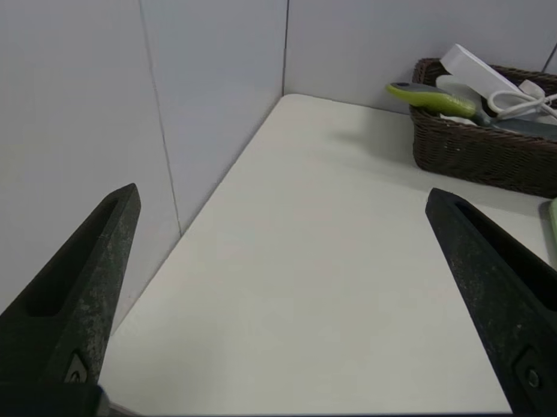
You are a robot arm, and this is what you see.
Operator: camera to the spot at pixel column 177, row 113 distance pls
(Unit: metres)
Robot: 0.381
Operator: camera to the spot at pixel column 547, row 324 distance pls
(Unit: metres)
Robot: 0.075
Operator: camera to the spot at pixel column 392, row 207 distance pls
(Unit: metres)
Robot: 0.517
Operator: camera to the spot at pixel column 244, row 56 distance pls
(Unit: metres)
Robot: 0.513
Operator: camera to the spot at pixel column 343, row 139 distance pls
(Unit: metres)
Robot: 0.634
